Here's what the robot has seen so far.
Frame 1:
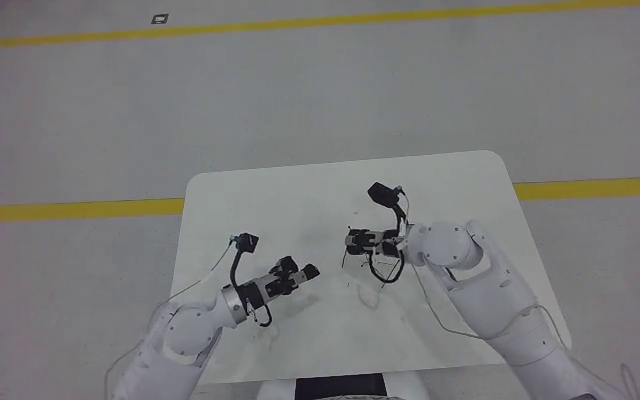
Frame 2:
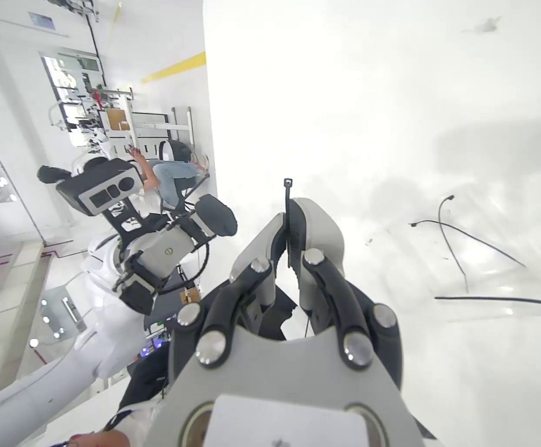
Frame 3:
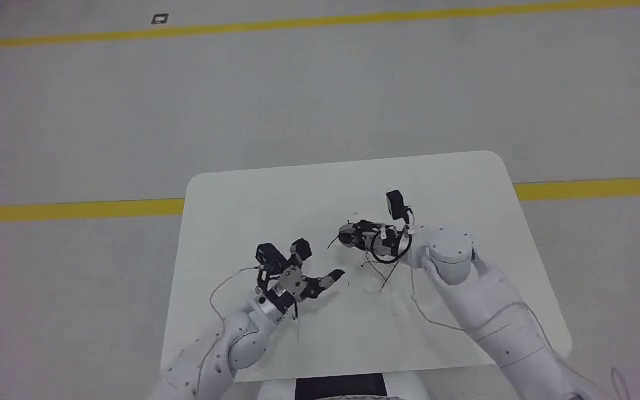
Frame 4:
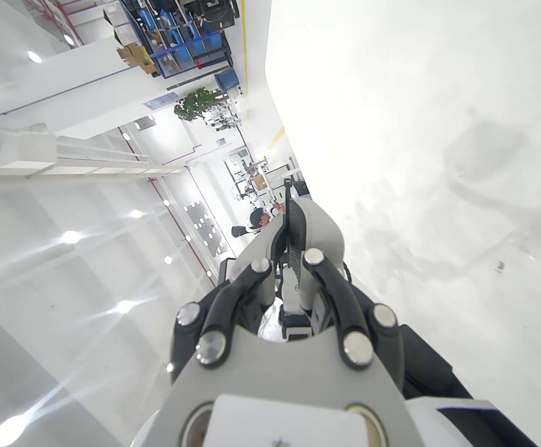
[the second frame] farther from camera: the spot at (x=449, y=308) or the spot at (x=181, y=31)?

the spot at (x=181, y=31)

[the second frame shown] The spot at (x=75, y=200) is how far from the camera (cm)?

22 centimeters

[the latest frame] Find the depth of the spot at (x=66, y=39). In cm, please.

404 centimeters

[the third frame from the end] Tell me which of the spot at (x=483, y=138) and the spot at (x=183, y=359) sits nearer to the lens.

the spot at (x=183, y=359)

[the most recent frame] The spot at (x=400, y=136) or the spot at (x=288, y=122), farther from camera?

the spot at (x=288, y=122)

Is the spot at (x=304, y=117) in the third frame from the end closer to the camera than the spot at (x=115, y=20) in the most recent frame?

yes

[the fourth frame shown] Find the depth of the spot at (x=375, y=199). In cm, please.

26 centimeters

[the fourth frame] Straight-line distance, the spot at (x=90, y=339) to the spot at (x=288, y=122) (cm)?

463 centimeters

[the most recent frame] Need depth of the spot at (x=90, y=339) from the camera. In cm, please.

349 centimeters

